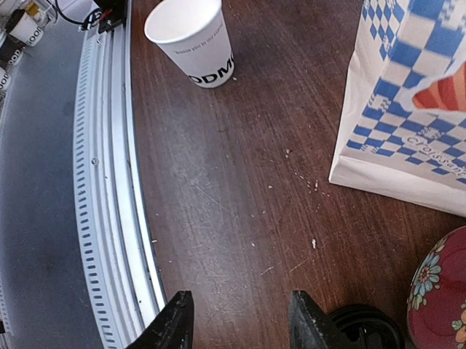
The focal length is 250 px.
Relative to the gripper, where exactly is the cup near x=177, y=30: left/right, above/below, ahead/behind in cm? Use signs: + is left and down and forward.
(+6.6, -13.4, +20.9)
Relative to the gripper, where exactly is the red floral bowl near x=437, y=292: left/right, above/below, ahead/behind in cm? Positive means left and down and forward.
(-21.8, +10.7, +5.5)
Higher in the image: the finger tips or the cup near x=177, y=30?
the cup near x=177, y=30
